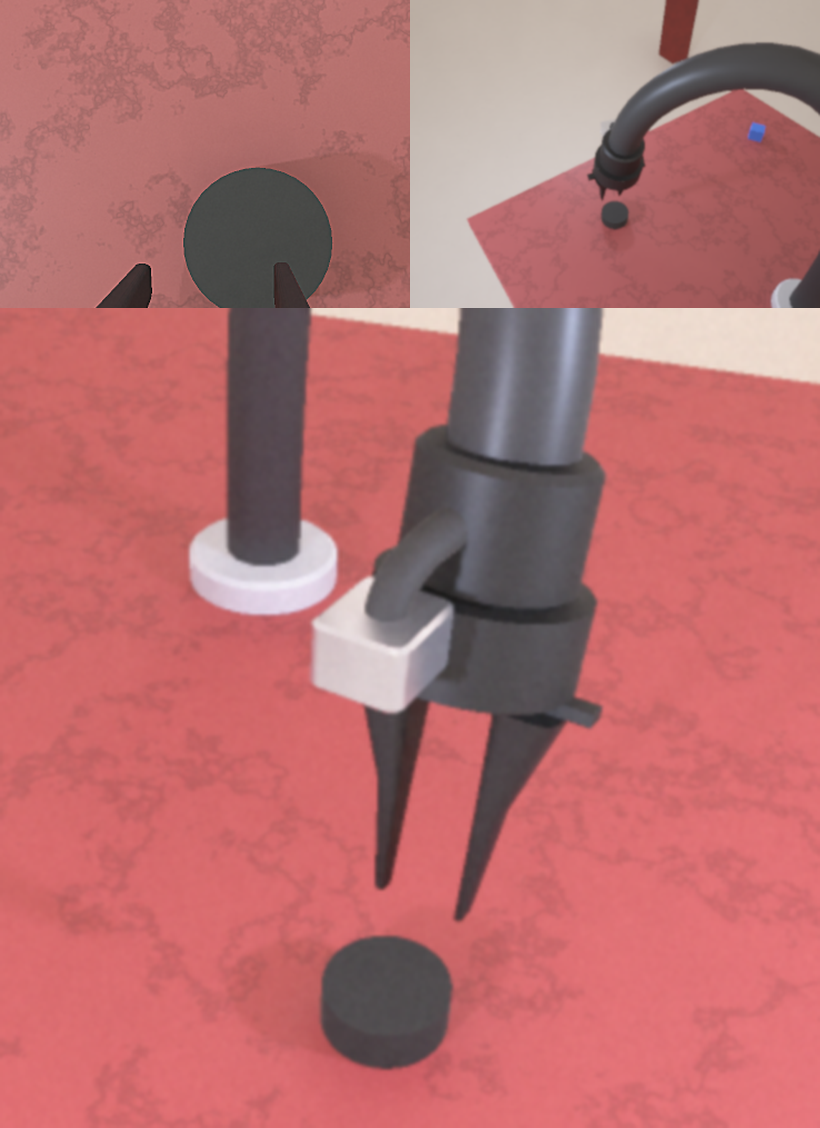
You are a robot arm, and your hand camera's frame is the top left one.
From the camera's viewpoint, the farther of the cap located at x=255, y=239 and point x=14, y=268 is point x=14, y=268.
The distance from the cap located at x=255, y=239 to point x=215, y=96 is 2.4 inches.
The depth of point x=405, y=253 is 7.2 inches.
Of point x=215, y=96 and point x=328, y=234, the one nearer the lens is point x=328, y=234.
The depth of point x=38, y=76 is 7.9 inches.
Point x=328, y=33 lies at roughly 7.4 inches from the camera.
